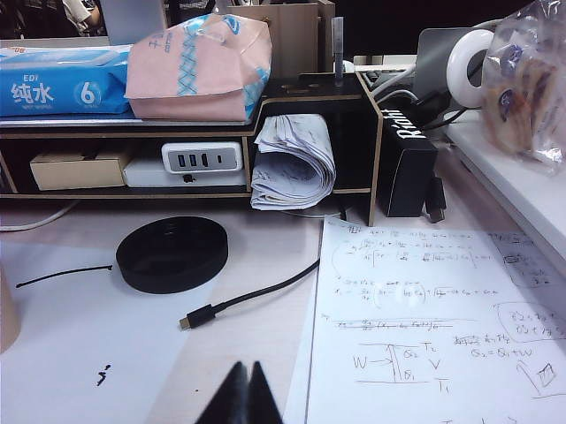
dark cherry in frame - no
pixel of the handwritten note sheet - x=424, y=309
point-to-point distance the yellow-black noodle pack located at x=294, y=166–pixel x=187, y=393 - not in this picture
